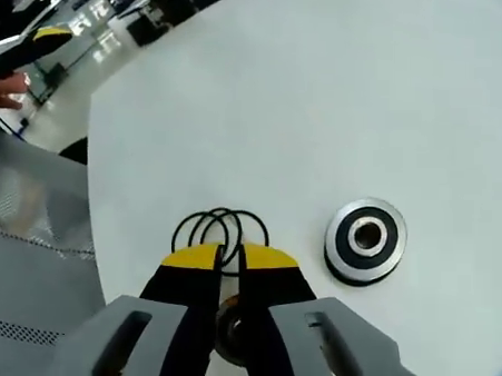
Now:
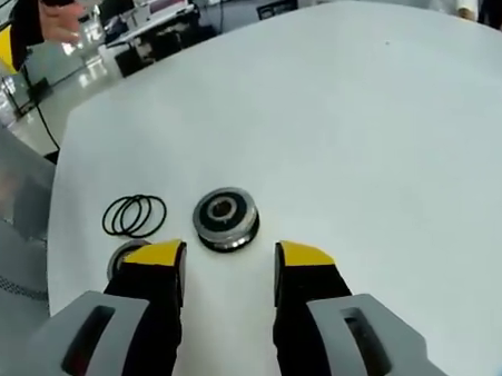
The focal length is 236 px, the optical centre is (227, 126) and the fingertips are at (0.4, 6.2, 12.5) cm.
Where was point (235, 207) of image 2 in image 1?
[382, 234]
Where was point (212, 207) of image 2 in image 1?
[348, 236]
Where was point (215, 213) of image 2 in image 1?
[357, 245]
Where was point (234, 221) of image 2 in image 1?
[384, 257]
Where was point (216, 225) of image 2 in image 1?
[361, 262]
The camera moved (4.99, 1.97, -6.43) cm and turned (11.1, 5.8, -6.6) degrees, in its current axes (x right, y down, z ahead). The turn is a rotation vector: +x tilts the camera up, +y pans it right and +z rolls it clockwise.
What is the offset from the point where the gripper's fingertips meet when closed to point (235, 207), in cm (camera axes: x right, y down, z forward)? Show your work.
Match in image 1: (382, 234)
Lens distortion: too large to triangulate
Depth ≈ 14.2 cm
Right of the camera ≈ 0.5 cm
Down from the camera ≈ 5.1 cm
Offset = (right, down, depth) - fingertips = (0.5, 5.1, 14.2) - (0.4, 6.2, 12.5) = (0.1, -1.1, 1.7) cm
Would the fingertips close on that exact spot? no
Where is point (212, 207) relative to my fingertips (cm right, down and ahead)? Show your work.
Match in image 1: (348, 236)
Lens distortion: too large to triangulate
Depth ≈ 14.8 cm
Right of the camera ≈ -1.0 cm
Down from the camera ≈ 5.3 cm
Offset = (right, down, depth) - fingertips = (-1.0, 5.3, 14.8) - (0.4, 6.2, 12.5) = (-1.4, -0.9, 2.3) cm
Would the fingertips close on that exact spot? no
